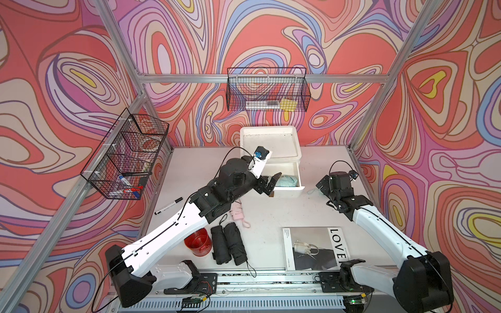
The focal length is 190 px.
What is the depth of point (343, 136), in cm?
121.8
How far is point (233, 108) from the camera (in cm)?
107.2
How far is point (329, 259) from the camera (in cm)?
77.3
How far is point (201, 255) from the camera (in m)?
0.81
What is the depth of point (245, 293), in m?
0.73
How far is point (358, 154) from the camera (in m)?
1.21
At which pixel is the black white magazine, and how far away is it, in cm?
(304, 248), 79.6 cm
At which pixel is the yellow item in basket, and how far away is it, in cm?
(287, 104), 92.4 cm
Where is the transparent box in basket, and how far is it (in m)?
(268, 104), 0.838 m
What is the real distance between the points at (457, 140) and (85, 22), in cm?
128.9
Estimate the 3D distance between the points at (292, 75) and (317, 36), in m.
0.17
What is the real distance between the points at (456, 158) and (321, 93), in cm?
60.1
